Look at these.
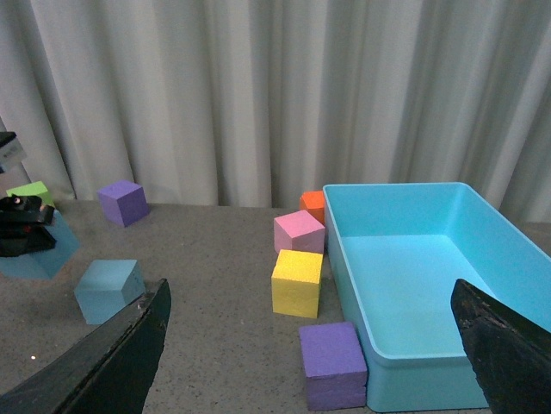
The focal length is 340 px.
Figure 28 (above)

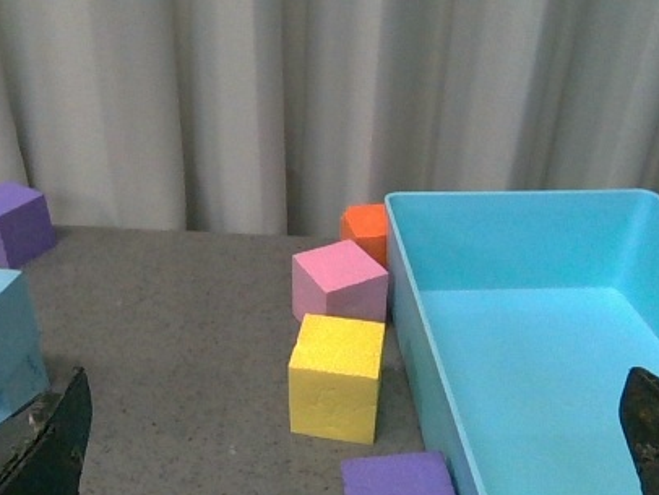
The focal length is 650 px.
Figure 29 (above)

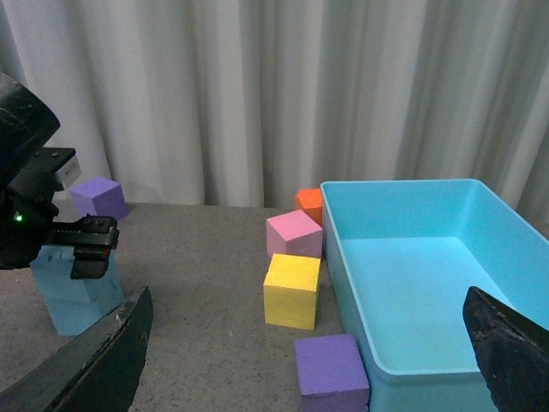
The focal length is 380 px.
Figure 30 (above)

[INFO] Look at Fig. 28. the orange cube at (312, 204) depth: 59.1 centimetres
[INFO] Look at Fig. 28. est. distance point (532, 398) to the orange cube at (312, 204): 52.1 centimetres
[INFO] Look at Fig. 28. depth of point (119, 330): 7.6 centimetres
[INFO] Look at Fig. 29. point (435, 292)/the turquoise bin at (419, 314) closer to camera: the turquoise bin at (419, 314)
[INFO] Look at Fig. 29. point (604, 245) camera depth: 60.7 centimetres
